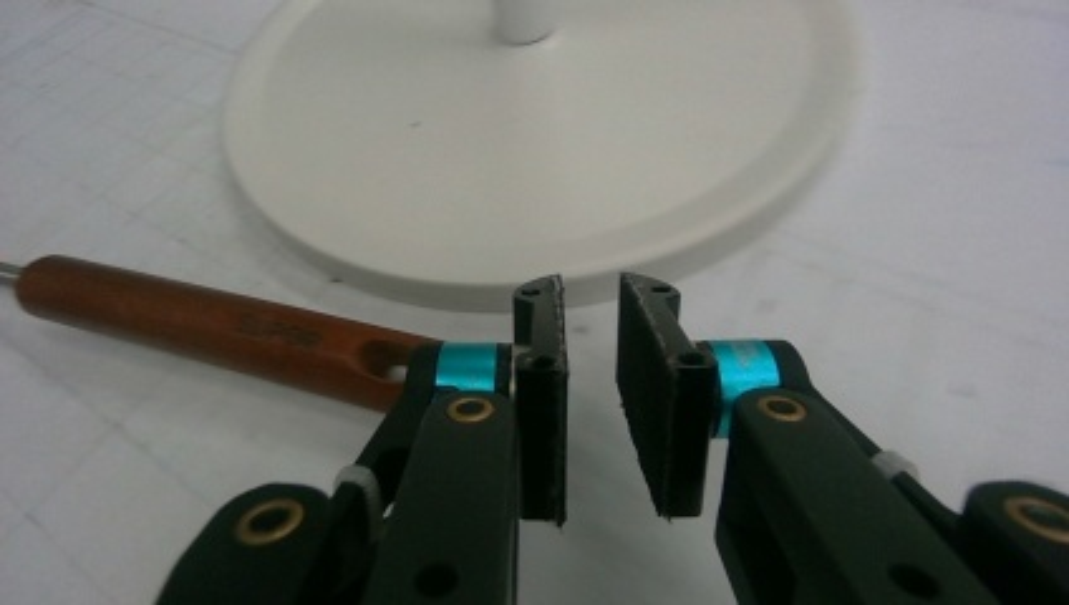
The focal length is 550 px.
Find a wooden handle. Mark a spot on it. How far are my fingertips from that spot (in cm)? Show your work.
Where the fingertips would meet: at (577, 333), depth ≈ 11.2 cm
Wooden handle: at (331, 356), depth ≈ 11.7 cm
Forward = object depth − fingertip depth = 11.7 − 11.2 = 0.5 cm
Right of the fingertips ≈ -5.2 cm
Down from the fingertips ≈ 0.5 cm
Straight-line distance = √(forward² + right² + down²) = √(0.5² + (-5.2)² + 0.5²) = 5.2 cm
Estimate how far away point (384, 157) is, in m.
0.159
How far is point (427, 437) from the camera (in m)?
0.061
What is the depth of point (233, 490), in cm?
12.1
